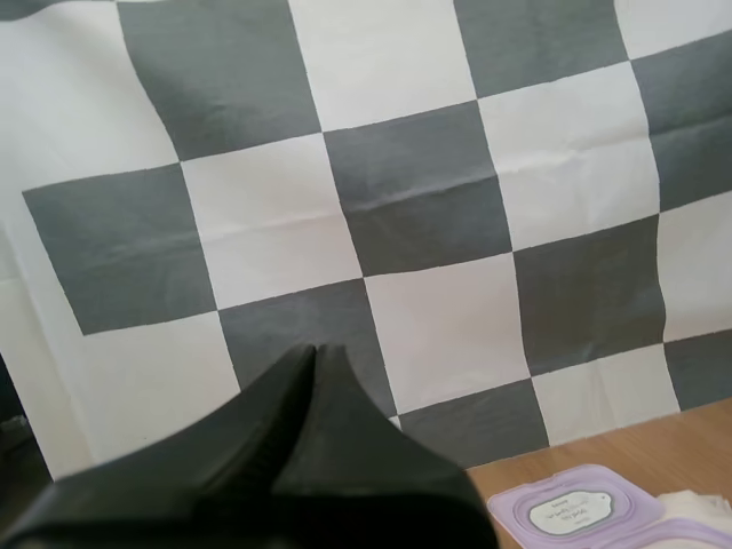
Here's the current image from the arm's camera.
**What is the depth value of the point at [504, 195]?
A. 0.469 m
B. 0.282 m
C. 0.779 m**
A. 0.469 m

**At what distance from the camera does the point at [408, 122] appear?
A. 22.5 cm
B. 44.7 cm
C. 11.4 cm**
B. 44.7 cm

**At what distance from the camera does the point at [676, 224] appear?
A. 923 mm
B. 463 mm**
B. 463 mm

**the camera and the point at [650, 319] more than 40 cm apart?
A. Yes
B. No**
A. Yes

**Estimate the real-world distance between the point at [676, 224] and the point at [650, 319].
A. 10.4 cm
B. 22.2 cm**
A. 10.4 cm

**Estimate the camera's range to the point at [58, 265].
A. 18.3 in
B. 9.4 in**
A. 18.3 in

